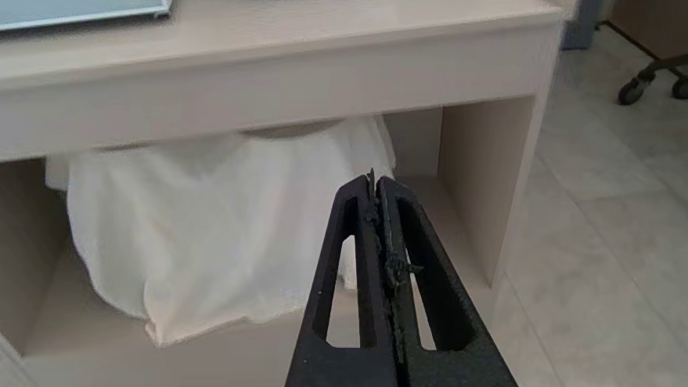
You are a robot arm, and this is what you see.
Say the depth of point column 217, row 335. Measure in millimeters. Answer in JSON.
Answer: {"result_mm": 851}
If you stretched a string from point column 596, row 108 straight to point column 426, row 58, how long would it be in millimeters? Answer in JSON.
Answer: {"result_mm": 1636}
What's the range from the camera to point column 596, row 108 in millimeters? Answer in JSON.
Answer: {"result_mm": 1961}
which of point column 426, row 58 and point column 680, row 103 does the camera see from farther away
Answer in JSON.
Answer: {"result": "point column 680, row 103"}
